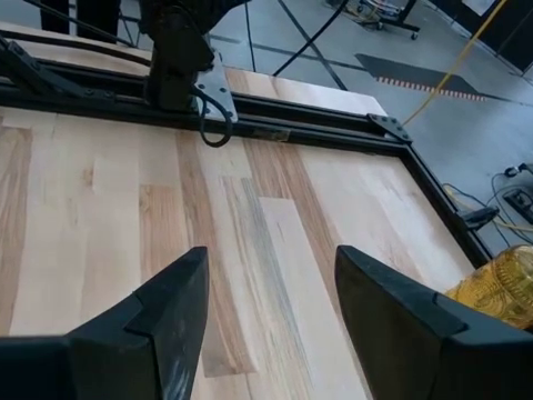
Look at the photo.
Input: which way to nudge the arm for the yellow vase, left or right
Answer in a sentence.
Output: Relative to the gripper, the yellow vase is on the right.
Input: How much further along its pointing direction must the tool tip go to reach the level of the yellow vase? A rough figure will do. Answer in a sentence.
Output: Moving straight along its axis, the tool tip reaches the level of the yellow vase after 17 centimetres.
